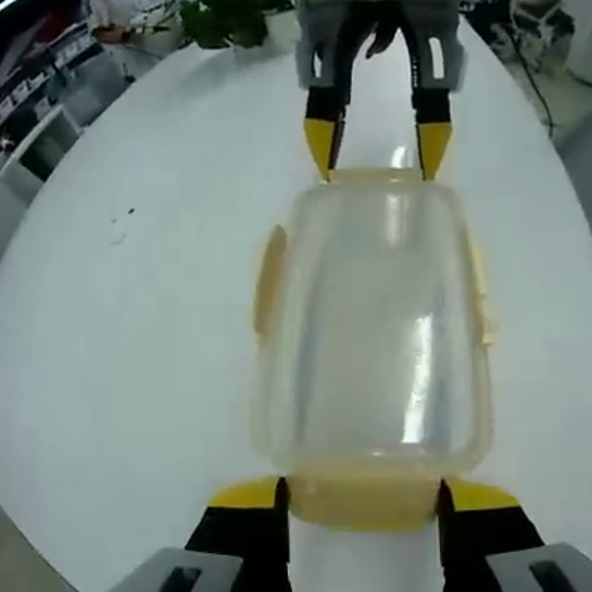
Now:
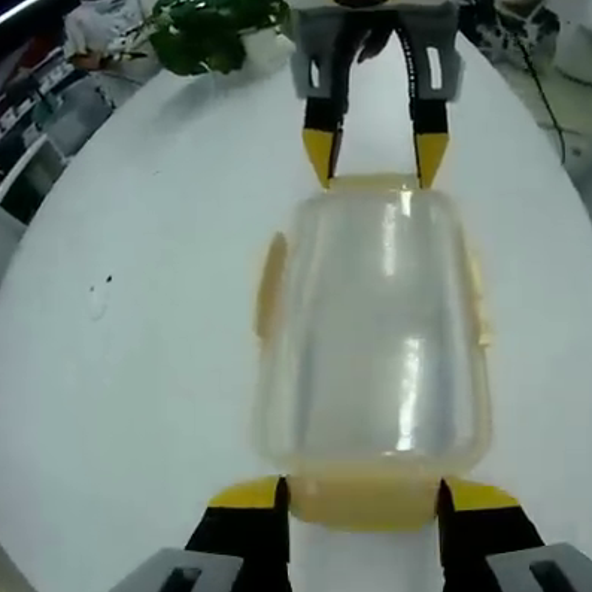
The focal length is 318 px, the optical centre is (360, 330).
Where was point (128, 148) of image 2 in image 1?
[151, 111]
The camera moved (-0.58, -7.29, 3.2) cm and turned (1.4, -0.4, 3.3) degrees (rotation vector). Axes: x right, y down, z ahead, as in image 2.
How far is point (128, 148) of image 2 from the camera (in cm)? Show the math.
In image 1: (151, 111)
Lens distortion: too large to triangulate
Depth by eye ≈ 46.3 cm
